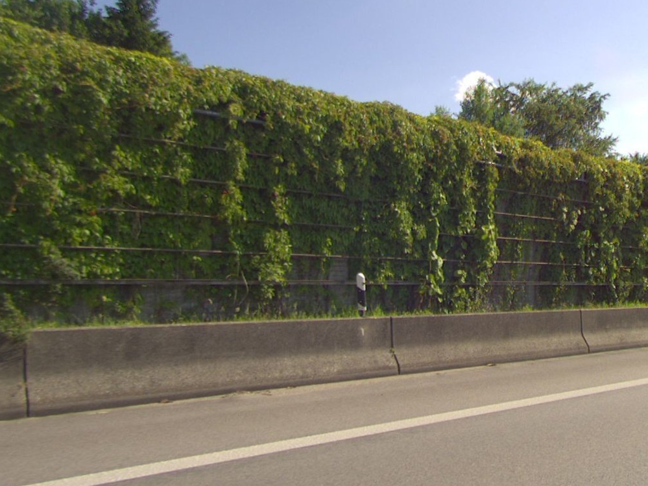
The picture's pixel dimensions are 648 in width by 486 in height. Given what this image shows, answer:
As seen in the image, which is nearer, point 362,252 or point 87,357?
point 87,357

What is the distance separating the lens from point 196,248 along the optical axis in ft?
33.9

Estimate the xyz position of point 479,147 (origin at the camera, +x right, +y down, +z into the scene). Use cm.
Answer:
(321, -190, 1312)

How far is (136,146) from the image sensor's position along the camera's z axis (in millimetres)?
9905

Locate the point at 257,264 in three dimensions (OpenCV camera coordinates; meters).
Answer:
(-1.04, 0.34, 10.77)

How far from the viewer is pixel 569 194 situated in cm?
1500

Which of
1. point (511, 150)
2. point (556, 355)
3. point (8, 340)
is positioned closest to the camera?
point (8, 340)

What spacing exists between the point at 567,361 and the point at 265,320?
18.5 feet

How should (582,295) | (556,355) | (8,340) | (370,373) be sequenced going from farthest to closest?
(582,295) → (556,355) → (370,373) → (8,340)

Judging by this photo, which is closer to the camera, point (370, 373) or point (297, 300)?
point (370, 373)

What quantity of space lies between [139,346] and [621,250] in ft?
42.1

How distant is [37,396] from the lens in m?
7.38

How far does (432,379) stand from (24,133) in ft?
20.8

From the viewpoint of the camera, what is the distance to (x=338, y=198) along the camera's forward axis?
38.3ft

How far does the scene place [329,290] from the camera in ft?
38.4

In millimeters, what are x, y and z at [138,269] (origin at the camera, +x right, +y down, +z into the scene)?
(-2651, 392, 9942)

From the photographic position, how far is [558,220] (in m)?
14.9

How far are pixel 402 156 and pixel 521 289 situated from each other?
188 inches

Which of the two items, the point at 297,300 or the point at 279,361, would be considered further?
the point at 297,300

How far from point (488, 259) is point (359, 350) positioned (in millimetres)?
4662

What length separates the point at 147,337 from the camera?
26.8 feet

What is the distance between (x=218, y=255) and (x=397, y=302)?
3715 mm

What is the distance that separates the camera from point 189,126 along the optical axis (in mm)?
10070
